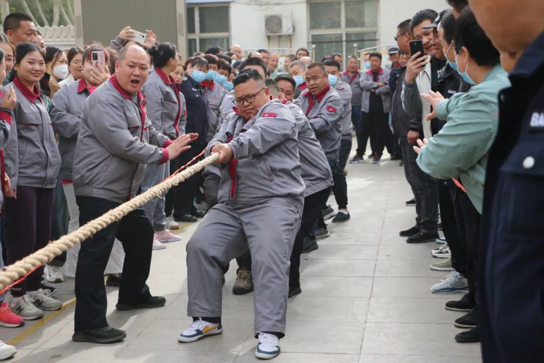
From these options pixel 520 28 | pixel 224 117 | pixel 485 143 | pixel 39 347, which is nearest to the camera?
pixel 520 28

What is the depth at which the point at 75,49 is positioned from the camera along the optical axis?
631 cm

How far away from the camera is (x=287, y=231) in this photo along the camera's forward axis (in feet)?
14.6

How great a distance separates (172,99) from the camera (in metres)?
7.34

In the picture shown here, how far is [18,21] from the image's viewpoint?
6.22 m

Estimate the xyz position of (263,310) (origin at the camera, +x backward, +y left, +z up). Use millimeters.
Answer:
(-4203, 52, -756)

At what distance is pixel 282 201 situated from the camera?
455 centimetres

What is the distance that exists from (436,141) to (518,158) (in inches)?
83.6

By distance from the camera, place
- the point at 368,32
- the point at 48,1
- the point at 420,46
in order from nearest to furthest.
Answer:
the point at 420,46 < the point at 368,32 < the point at 48,1

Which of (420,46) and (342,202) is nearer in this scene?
(420,46)

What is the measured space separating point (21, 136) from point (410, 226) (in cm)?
419

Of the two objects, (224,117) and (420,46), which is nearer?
(420,46)

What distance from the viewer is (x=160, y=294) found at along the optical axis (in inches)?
213

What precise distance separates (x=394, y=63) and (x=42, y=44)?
6572 mm

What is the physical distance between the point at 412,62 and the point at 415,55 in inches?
2.5

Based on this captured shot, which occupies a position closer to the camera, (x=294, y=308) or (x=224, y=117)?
(x=294, y=308)

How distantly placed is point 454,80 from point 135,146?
2.34 meters

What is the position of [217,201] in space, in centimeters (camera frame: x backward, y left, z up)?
(-492, 37, -14)

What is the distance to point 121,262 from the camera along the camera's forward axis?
567 centimetres

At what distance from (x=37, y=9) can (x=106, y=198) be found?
32.8m

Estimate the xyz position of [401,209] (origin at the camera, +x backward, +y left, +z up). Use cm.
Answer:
(-833, -150, -33)

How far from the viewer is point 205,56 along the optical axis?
373 inches

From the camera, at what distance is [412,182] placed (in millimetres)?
6680
